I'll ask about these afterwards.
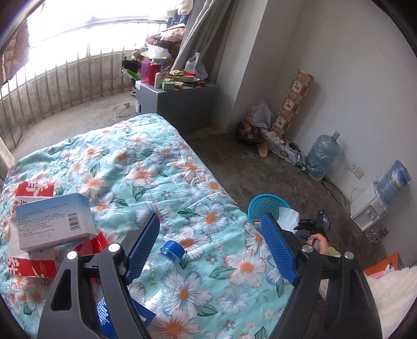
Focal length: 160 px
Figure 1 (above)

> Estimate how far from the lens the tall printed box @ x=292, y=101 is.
1.175 m
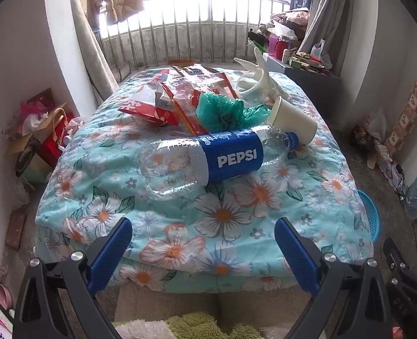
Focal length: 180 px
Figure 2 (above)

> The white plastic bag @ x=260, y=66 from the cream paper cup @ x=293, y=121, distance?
0.168 m
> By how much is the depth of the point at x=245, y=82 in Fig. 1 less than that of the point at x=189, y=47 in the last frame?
0.713 m
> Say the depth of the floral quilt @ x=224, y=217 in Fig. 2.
0.204 m
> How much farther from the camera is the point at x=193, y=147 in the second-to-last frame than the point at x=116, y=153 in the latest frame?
0.899 m
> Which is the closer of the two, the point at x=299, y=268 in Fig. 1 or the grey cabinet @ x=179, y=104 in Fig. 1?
The point at x=299, y=268 in Fig. 1
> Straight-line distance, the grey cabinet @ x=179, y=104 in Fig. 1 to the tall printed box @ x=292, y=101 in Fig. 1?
0.966 m
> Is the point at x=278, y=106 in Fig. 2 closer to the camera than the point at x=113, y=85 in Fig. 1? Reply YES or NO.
YES
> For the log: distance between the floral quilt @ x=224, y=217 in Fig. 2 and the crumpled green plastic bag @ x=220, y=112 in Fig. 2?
0.137 m
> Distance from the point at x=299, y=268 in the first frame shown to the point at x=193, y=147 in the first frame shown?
1.135 m
